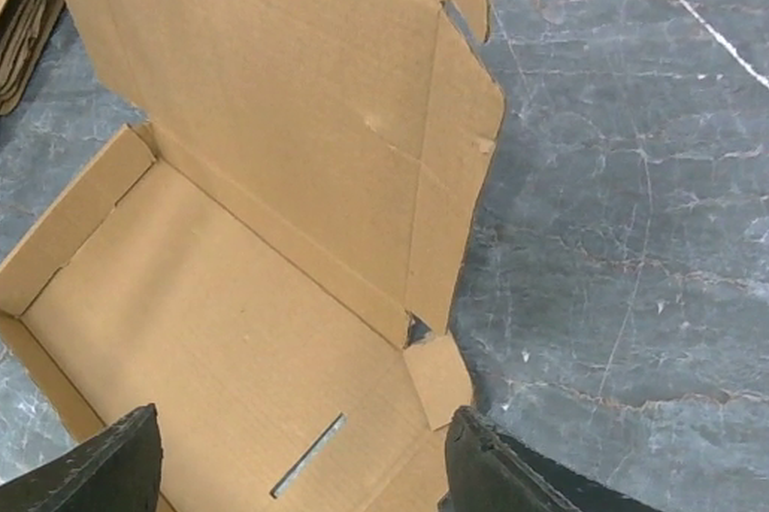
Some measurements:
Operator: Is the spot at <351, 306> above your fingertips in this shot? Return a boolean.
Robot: True
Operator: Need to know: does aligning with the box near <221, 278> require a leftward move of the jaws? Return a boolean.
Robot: True
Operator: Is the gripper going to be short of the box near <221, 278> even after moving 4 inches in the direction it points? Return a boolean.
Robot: True
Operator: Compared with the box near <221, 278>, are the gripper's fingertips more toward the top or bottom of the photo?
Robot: Bottom
